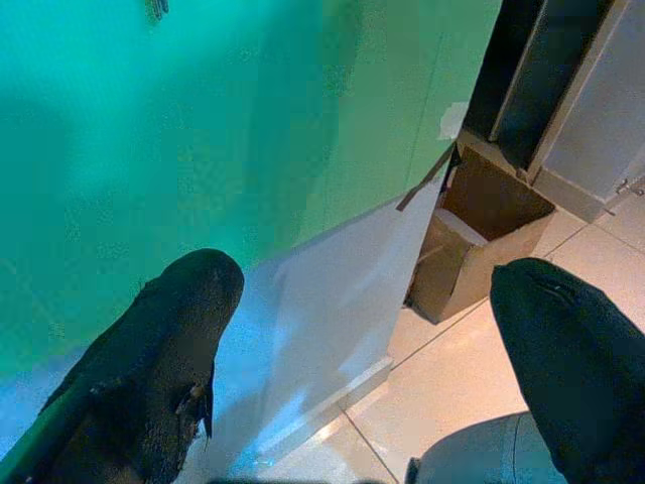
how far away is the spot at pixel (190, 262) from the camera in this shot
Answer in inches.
Close to 3.6 in.
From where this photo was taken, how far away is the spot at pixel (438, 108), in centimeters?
The depth is 40.7 cm.
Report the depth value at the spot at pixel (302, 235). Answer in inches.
That's 15.0 in.
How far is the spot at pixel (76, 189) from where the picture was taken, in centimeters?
Somewhere near 22.0 cm.
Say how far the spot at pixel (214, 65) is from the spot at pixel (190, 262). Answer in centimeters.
About 17.6 cm apart.
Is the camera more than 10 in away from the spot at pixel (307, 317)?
yes
